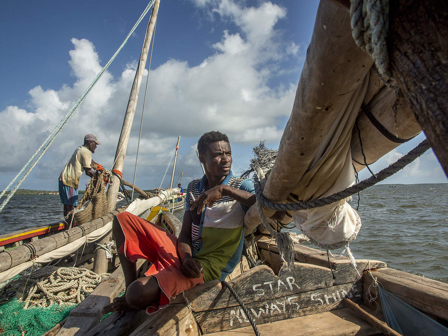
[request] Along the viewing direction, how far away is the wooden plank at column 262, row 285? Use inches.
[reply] Close to 70.3 inches.
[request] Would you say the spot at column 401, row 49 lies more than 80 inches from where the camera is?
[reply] no
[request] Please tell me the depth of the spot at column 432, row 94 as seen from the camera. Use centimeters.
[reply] It's 78.8 centimeters away.
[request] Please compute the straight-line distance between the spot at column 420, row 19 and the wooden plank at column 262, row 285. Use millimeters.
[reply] That's roughly 1503 millimeters.
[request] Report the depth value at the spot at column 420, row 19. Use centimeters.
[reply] Maybe 79.6 centimeters.
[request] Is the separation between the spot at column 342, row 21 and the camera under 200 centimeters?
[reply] yes
